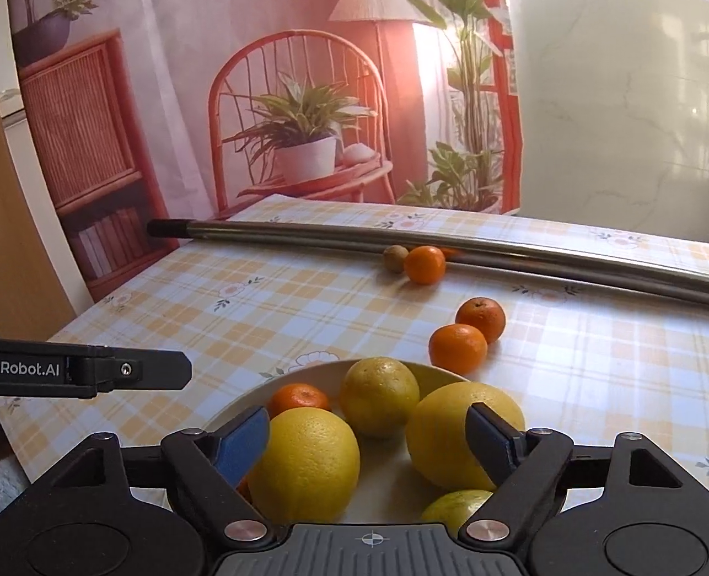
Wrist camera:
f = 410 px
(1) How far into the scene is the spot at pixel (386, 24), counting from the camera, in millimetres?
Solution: Roughly 811 mm.
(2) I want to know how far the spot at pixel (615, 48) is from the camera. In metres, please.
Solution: Roughly 0.949 m.
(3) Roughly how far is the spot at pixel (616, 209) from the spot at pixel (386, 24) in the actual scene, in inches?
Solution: Roughly 38.5 in.
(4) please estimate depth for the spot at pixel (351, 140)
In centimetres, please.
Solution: Roughly 88.7 cm.
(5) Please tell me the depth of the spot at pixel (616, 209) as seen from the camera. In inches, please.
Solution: Roughly 47.5 in.
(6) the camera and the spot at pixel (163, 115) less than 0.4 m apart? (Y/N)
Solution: N.
